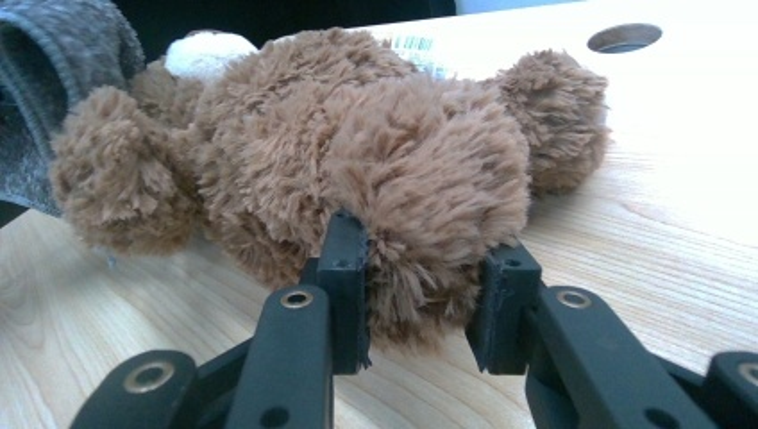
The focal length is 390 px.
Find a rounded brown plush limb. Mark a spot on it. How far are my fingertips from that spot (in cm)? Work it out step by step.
Where the fingertips would meet: pixel (408, 244), depth ≈ 11.2 cm
Rounded brown plush limb: pixel (127, 204), depth ≈ 18.2 cm
Ahead = object depth - fingertip depth = 18.2 - 11.2 = 7.0 cm
Right of the fingertips ≈ -12.7 cm
Down from the fingertips ≈ -1.3 cm
Total distance = sqrt(ahead^2 + right^2 + down^2) = sqrt(7.0^2 + (-12.7)^2 + (-1.3)^2) = 14.6 cm
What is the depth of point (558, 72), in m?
0.195
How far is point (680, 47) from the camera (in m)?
0.273
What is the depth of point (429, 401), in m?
0.159
